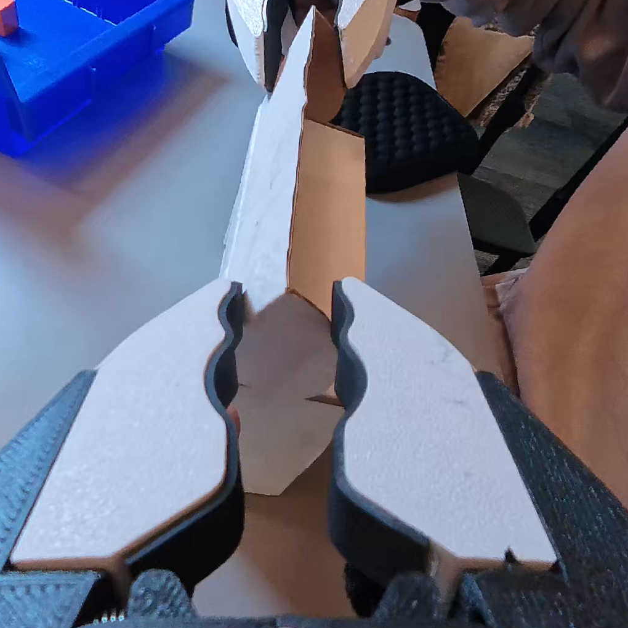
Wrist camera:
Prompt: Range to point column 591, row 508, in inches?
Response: 2.8in

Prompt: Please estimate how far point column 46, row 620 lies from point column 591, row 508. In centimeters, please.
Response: 7.2cm

